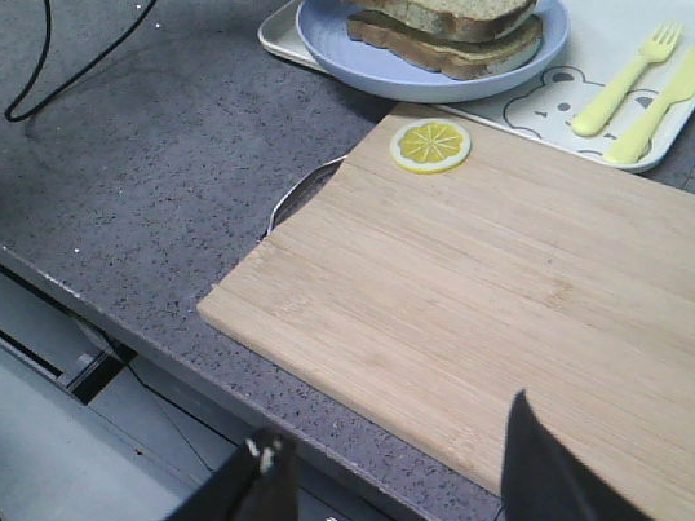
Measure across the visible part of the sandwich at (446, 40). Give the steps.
Real span ≈ 15.6 cm
Edges: (353, 40), (540, 40)
Span in pixels = 540 - 353 = 187 px
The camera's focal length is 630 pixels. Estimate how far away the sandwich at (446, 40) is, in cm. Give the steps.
Depth = focal length · real span / span in pixels = 630 · 15.6 / 187 = 52.6 cm
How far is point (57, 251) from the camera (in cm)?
45.9
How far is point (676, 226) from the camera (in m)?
0.40
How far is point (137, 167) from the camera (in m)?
0.51
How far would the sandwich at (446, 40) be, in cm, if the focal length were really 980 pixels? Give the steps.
Depth = focal length · real span / span in pixels = 980 · 15.6 / 187 = 81.8 cm
